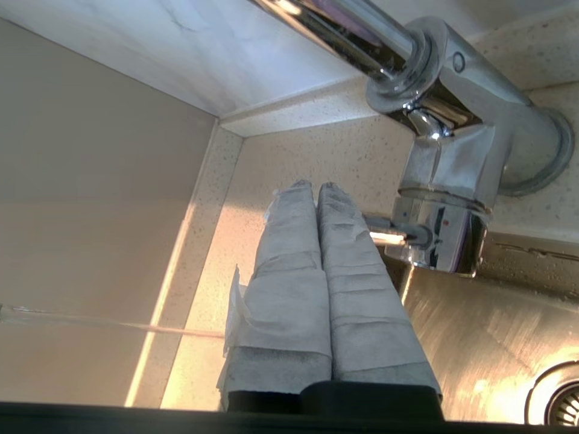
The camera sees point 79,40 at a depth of 42 cm.
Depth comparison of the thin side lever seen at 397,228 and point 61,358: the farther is point 61,358.
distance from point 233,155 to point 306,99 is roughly 20 cm
